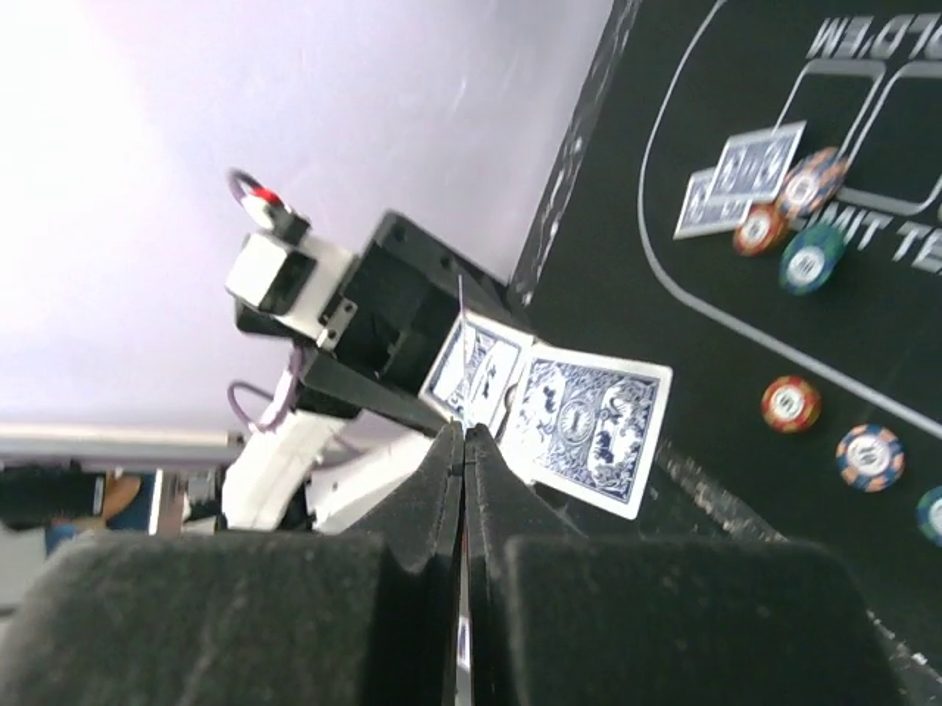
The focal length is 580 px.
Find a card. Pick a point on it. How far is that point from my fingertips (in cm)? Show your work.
Where the fingertips would meet: at (465, 435), depth ≈ 14.9 cm
Card: at (586, 412), depth ≈ 25.6 cm
Ahead = object depth − fingertip depth = 25.6 − 14.9 = 10.7 cm
Right of the fingertips ≈ 5.2 cm
Down from the fingertips ≈ 0.4 cm
Total distance = √(ahead² + right² + down²) = √(10.7² + 5.2² + 0.4²) = 11.9 cm
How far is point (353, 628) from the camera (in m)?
0.031
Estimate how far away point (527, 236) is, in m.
0.838
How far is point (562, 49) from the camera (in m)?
0.774
